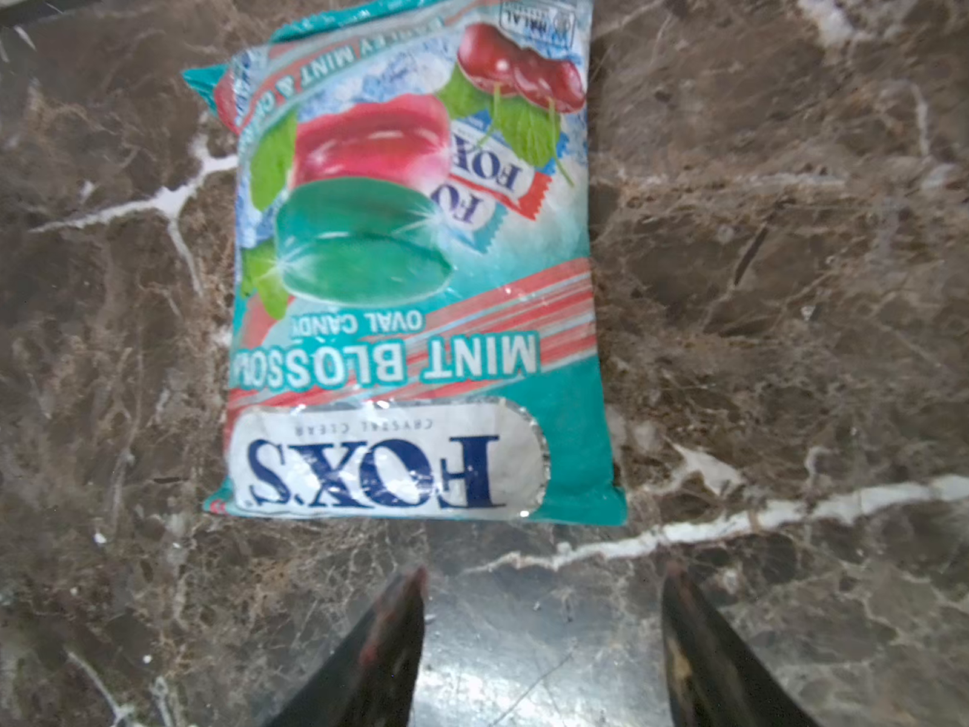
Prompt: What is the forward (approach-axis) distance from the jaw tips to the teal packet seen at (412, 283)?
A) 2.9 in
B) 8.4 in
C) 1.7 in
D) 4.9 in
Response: C

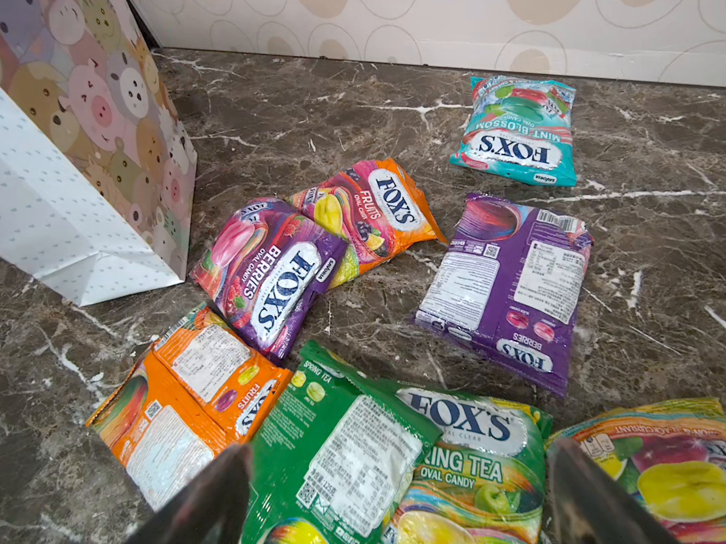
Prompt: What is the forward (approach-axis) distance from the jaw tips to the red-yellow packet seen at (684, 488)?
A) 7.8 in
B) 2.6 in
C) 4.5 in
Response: B

